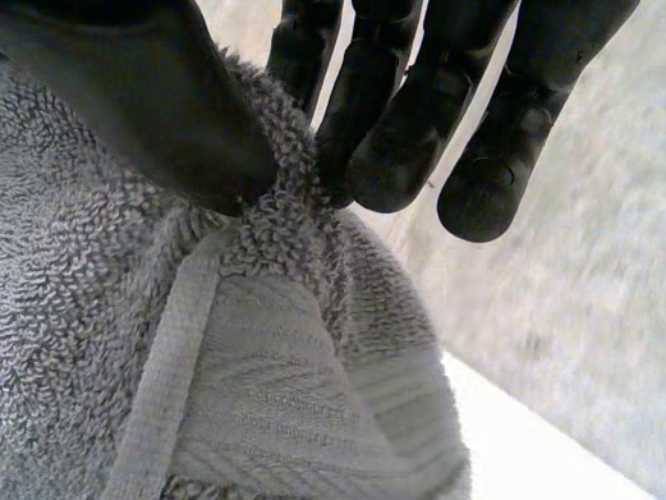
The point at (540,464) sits 505 millimeters from the camera.
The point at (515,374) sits 600 millimeters from the camera.
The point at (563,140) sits 551 millimeters from the camera.
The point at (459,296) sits 628 millimeters from the camera.
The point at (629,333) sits 533 millimeters from the camera.
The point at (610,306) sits 541 millimeters from the camera.
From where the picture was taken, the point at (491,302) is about 608 millimeters away.
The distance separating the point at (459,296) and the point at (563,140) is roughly 214 millimeters.
